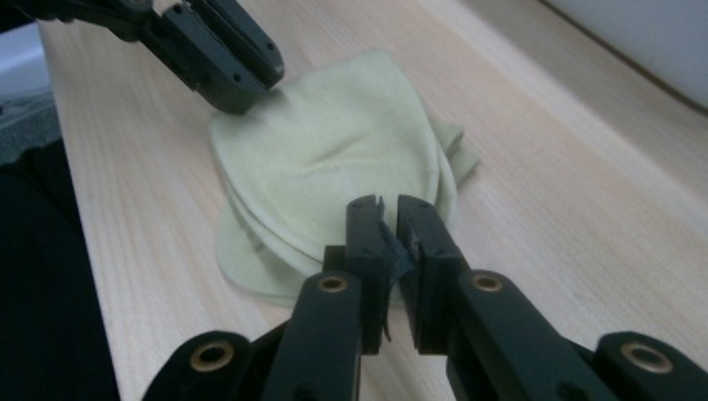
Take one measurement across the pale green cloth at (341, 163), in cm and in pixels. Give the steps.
True size ≈ 9.0 cm
Edge pixels: (220, 225), (429, 120)
Size in pixels = √((429 - 220)² + (225 - 120)²) = 234 px
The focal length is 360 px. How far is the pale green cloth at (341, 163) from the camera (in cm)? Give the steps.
Distance = focal length × true size / size in pixels = 360 × 9.0 / 234 = 13.8 cm
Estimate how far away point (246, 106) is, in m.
0.136
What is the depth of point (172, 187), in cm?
15.6
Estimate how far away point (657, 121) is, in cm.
14.8
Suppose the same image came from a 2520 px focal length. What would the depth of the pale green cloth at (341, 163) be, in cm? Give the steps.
Distance = focal length × true size / size in pixels = 2520 × 9.0 / 234 = 96.9 cm
